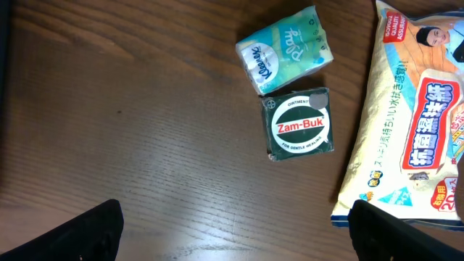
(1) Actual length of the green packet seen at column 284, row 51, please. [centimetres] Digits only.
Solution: 8
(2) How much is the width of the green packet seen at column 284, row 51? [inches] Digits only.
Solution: 2
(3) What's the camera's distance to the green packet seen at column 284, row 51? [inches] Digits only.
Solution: 8
